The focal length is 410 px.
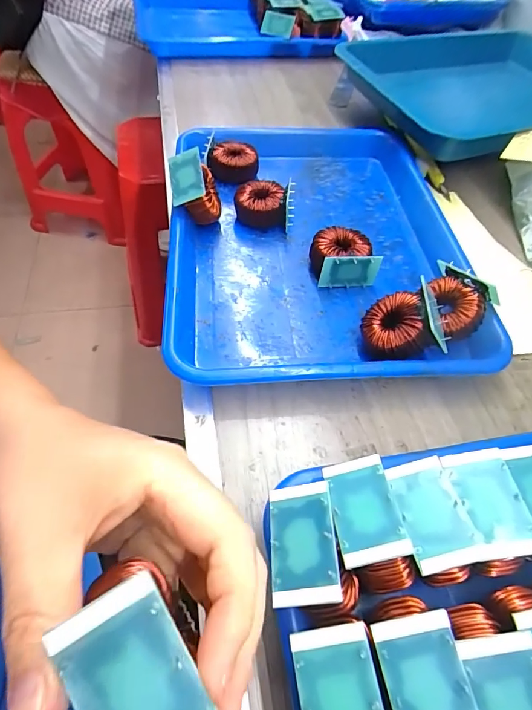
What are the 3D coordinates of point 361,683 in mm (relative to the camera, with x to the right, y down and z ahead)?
(35, 121, 151)

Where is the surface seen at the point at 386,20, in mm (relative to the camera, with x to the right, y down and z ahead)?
(192, -535, 653)

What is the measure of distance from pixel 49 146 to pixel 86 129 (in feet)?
2.070

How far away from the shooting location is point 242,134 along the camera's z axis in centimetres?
44.8

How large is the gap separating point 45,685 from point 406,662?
128 millimetres

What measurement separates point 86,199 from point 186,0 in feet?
2.577

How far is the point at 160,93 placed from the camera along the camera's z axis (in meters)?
0.563

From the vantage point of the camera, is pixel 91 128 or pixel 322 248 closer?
pixel 322 248

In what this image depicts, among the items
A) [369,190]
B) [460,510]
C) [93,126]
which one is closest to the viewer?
[460,510]

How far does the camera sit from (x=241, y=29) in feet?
2.376

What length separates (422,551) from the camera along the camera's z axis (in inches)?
7.15

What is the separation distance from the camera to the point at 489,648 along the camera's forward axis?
15.8 cm

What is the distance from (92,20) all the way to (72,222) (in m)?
0.604

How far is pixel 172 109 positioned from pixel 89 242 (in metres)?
1.054

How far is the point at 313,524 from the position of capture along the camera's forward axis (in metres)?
0.186

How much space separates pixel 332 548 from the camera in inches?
6.96

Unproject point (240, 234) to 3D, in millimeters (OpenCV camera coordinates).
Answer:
(-24, -114, 388)

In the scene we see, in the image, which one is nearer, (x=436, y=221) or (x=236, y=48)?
(x=436, y=221)

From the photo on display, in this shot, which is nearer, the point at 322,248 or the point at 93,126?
the point at 322,248

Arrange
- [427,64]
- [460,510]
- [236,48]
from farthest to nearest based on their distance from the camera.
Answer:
[236,48] > [427,64] > [460,510]

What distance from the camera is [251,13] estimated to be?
71.8cm

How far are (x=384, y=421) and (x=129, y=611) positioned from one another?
211 millimetres

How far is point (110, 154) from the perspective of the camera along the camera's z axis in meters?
1.238
